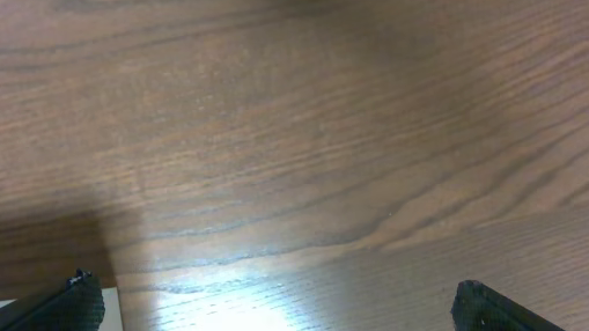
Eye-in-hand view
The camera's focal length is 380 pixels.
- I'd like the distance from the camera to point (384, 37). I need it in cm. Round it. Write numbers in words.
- twenty-nine centimetres
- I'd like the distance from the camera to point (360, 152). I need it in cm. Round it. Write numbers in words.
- twenty-nine centimetres
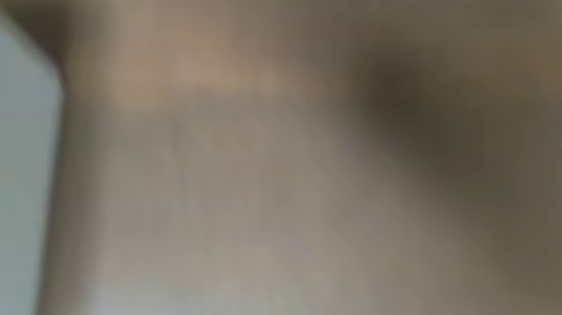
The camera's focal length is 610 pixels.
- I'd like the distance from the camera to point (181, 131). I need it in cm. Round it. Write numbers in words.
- thirty-seven centimetres
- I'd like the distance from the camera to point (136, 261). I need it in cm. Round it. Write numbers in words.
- thirty-five centimetres
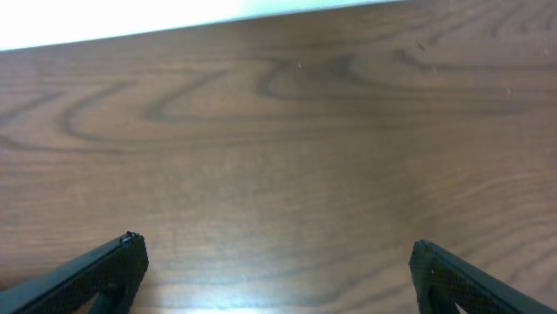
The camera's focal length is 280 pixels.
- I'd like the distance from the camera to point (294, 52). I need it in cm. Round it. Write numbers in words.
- thirty-four centimetres
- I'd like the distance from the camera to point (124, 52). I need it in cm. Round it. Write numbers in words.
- thirty-four centimetres
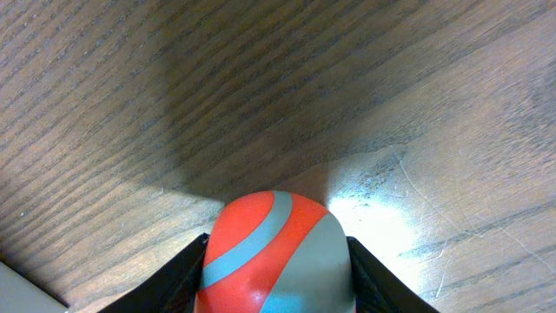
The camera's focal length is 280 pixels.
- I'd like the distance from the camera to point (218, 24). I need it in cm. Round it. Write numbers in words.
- ten centimetres
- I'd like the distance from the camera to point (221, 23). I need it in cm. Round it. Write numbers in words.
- ten centimetres
